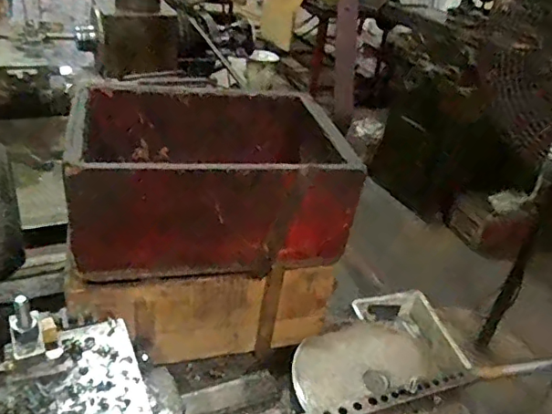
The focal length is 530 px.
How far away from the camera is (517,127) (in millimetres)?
2690

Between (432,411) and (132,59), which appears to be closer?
(432,411)

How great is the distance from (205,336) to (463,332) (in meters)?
1.490

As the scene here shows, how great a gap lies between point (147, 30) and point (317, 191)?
0.825m

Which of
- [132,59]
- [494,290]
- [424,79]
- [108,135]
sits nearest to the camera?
[108,135]

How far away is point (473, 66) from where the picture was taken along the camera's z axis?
7.471 feet

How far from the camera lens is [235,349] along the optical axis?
769 millimetres

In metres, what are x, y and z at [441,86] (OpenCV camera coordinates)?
(0.722, -0.528, 2.301)

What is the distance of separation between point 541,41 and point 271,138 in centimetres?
175.0

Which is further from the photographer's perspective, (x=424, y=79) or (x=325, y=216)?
(x=424, y=79)

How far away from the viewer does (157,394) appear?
1.806 ft

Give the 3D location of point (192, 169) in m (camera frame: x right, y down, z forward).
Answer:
(-0.093, -0.042, 0.584)

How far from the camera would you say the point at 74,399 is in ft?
1.537

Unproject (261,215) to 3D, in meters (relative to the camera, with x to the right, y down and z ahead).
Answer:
(-0.018, 0.011, 0.643)

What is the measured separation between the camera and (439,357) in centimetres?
81.5

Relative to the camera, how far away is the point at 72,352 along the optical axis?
1.678ft

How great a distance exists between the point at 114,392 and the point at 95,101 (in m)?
0.422

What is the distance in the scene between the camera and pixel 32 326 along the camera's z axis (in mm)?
472

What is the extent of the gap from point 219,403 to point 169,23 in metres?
0.996

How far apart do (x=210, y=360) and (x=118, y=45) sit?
82.7 cm

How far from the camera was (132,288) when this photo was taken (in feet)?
2.150

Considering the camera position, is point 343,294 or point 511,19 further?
point 511,19

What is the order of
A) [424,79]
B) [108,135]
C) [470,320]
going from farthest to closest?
[424,79] → [470,320] → [108,135]
